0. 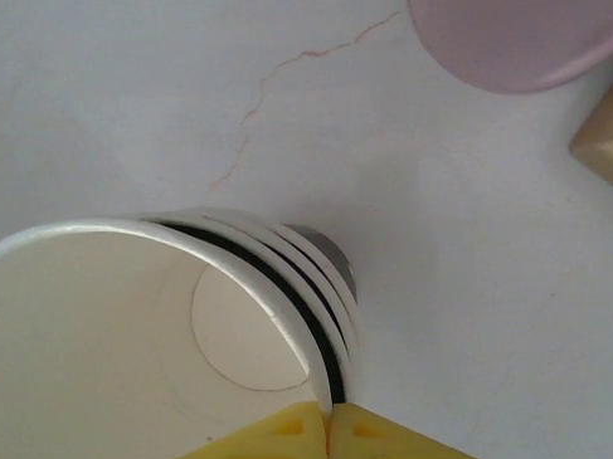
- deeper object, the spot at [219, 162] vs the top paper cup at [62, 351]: The spot at [219, 162]
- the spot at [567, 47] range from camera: 15.6 cm
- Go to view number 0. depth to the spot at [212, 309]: 19.0 cm
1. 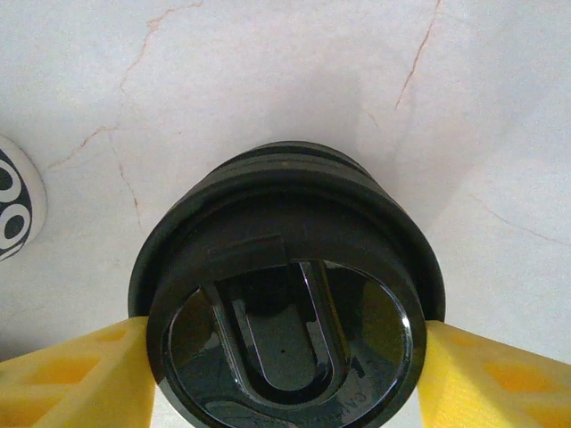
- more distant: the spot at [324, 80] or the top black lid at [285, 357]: The spot at [324, 80]
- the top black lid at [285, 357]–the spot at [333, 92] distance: 10.1 cm
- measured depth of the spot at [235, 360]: 8.6 cm
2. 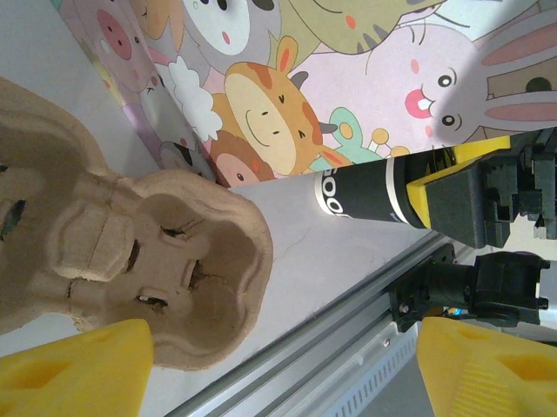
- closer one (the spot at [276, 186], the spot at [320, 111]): The spot at [320, 111]
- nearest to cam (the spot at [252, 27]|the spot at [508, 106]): The spot at [508, 106]
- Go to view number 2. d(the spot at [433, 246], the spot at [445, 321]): 48.9 cm
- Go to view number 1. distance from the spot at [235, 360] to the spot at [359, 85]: 10.8 cm
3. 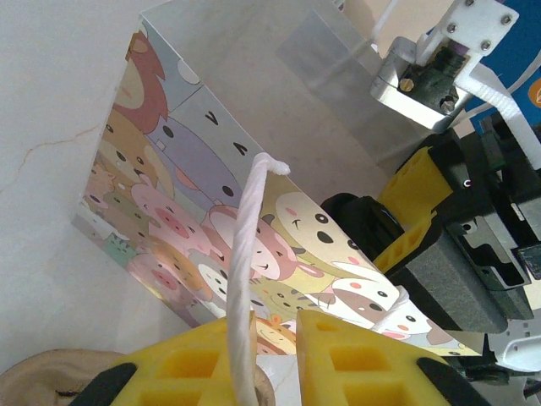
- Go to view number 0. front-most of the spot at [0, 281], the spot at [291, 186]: The spot at [0, 281]
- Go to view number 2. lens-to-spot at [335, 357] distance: 37.8 cm
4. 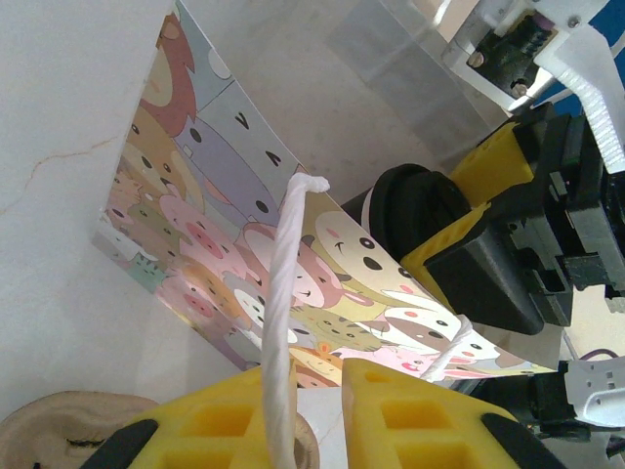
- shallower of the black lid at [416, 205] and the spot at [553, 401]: The black lid at [416, 205]
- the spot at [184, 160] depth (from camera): 15.8 cm
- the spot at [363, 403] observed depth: 6.8 cm
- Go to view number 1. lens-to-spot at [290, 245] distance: 7.3 cm
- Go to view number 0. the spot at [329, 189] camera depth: 24.4 cm
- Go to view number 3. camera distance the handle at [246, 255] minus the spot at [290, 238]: -8.4 cm
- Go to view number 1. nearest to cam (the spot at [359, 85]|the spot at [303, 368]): The spot at [303, 368]
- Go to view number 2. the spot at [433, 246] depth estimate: 53.0 cm
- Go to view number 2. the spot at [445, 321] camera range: 8.5 cm
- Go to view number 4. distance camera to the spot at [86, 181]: 33.1 cm
